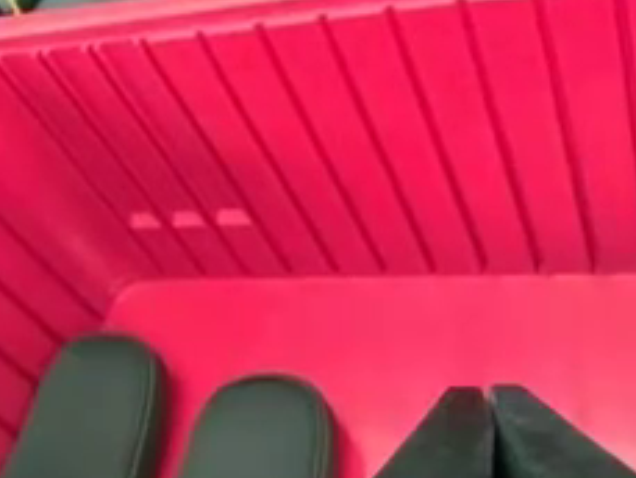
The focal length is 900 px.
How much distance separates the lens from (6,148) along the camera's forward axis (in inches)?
20.96

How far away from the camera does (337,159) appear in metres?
0.476

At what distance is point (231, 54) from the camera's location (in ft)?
1.438

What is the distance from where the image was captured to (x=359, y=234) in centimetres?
52.0

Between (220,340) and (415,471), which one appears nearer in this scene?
(415,471)

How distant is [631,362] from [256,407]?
0.648 feet

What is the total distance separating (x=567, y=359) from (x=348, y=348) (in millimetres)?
130

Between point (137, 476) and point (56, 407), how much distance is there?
2.79 inches

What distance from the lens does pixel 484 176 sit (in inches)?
17.96

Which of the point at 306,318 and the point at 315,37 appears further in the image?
the point at 306,318

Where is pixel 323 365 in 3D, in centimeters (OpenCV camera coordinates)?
(0.4, 7.4, 52.8)

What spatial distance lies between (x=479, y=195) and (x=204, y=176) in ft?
0.518

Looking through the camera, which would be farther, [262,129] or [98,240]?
[98,240]

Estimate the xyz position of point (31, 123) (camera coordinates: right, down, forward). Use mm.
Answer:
(-159, -64, 524)

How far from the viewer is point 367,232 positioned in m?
0.519

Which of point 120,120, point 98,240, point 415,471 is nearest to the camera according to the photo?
point 415,471

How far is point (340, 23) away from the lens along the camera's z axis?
1.328ft

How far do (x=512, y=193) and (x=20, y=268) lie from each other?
0.977ft

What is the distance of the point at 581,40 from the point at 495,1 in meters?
0.040

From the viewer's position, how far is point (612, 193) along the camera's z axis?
0.440 m

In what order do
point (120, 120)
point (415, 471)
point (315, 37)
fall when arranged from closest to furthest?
point (415, 471), point (315, 37), point (120, 120)

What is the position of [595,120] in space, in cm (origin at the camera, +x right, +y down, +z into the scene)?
(12.8, -5.4, 40.5)

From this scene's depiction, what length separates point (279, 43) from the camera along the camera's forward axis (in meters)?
0.424
